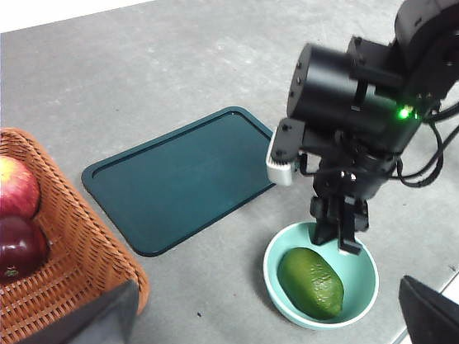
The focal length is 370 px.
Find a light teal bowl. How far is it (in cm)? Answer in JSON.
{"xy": [357, 271], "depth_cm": 41.8}
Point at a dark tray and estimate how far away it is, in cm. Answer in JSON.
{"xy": [166, 189], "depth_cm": 49.1}
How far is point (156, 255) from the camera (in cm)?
43.3
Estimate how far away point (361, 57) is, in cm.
28.4
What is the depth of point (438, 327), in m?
0.098
